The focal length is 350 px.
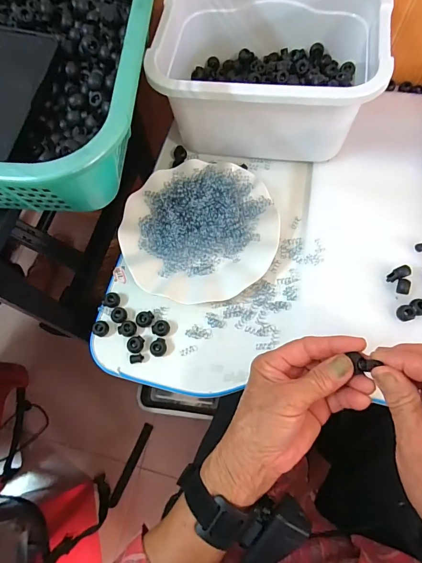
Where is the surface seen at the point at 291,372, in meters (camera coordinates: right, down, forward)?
(0.070, 0.079, 0.300)

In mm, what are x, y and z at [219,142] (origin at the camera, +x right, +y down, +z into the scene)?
(11, -177, 441)

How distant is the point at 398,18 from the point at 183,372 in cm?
50.0

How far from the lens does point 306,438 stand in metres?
0.288

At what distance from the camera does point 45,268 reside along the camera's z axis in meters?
0.509

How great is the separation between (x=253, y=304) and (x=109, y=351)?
169mm

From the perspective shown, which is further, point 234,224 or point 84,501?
point 84,501

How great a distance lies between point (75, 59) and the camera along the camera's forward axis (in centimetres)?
34.2

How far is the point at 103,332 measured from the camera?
15.05 inches

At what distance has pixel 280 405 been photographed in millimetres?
266

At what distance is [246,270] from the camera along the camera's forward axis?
39.5 centimetres

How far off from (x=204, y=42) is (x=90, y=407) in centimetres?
93.1

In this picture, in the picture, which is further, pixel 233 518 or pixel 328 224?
pixel 328 224

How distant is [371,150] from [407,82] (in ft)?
0.451

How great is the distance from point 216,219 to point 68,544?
2.232ft

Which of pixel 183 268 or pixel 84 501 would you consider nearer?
pixel 183 268

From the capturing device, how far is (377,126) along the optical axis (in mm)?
461

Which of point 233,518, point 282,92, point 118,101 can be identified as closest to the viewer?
point 118,101

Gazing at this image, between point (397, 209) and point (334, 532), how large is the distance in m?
0.385

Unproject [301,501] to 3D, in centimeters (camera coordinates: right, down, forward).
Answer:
(11.5, 28.0, 43.9)

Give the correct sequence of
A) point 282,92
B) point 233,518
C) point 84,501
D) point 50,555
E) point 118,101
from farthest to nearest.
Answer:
1. point 84,501
2. point 50,555
3. point 282,92
4. point 233,518
5. point 118,101

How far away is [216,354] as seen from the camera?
1.234 feet

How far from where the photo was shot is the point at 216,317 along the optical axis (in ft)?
1.271
